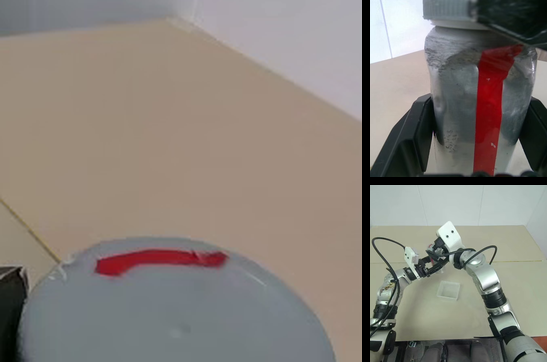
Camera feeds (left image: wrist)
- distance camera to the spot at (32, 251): 417 mm
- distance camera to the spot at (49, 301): 84 mm
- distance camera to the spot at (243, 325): 89 mm
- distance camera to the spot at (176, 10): 872 mm
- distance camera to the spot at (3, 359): 79 mm
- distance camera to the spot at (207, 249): 101 mm
